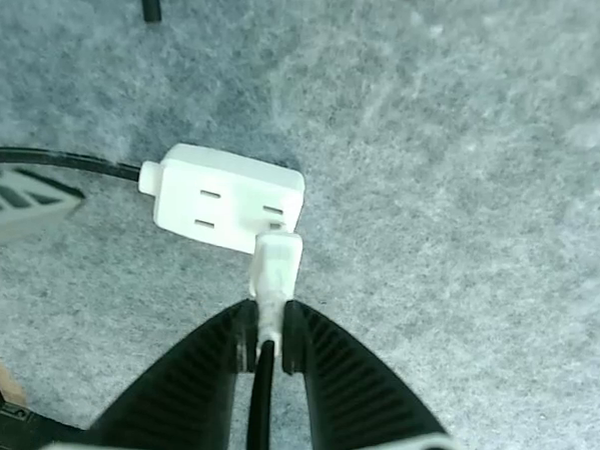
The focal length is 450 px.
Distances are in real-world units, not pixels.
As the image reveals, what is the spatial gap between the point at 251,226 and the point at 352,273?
0.055 metres

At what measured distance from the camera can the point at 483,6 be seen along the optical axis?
5.47 inches

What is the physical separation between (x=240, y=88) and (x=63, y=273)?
0.111 metres

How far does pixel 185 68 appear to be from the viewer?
14.9cm

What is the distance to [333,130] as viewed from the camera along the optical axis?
159 millimetres

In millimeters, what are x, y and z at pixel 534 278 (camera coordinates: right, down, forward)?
(99, 23, 190)

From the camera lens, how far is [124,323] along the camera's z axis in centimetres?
20.6

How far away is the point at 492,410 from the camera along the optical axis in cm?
23.5

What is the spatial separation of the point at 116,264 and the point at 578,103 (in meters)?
0.184

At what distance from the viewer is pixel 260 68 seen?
0.489ft

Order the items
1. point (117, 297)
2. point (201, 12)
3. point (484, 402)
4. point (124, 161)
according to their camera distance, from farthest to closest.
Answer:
point (484, 402)
point (117, 297)
point (124, 161)
point (201, 12)

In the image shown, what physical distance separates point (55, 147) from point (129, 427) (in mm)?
119

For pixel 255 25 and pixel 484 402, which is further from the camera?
pixel 484 402

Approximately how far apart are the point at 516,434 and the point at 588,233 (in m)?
0.129

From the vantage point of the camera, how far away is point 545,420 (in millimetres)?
238

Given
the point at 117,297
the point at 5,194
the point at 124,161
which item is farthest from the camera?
the point at 117,297

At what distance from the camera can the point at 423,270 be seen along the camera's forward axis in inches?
7.45

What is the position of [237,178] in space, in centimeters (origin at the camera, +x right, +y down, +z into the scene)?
(-2.0, -1.5, 14.9)

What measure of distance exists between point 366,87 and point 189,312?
12.3 cm

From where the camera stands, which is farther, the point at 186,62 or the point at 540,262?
the point at 540,262

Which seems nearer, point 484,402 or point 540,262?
point 540,262

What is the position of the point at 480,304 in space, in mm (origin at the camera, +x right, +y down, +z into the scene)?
(79, 35, 198)

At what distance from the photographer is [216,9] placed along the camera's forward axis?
14.0 cm
